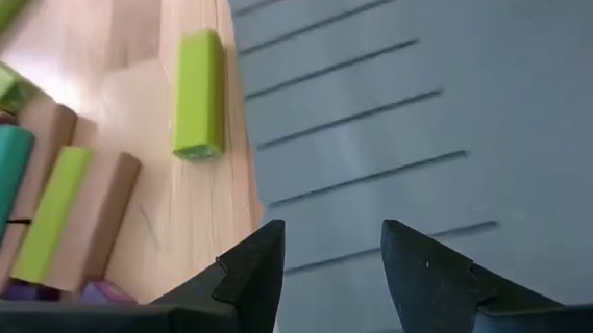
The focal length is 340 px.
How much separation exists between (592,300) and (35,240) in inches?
10.07

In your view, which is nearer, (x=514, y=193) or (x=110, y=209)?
(x=514, y=193)

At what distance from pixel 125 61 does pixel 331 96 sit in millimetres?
153

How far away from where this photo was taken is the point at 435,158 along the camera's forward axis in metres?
0.15

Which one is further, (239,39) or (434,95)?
(239,39)

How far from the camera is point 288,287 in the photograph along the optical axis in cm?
15.0

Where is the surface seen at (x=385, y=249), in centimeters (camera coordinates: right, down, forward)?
(2.7, 2.5, 10.1)

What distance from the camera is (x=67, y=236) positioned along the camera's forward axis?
176 mm

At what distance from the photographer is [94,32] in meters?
0.26

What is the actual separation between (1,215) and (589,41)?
1.043ft

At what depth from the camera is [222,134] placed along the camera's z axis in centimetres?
19.0

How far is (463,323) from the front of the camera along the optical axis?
6.1cm

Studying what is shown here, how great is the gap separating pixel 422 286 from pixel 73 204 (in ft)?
0.61

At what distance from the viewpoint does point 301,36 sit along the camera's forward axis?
20.2 cm

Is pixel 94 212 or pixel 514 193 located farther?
pixel 94 212

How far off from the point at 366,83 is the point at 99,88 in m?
0.18

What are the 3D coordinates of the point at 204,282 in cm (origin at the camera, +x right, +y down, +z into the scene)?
(-1.8, 2.2, 6.4)

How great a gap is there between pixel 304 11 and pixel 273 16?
20 millimetres

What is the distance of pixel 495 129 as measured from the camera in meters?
0.15

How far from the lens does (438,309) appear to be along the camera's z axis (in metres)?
0.07

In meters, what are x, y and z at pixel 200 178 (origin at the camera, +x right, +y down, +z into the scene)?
(-0.052, 0.007, 0.185)
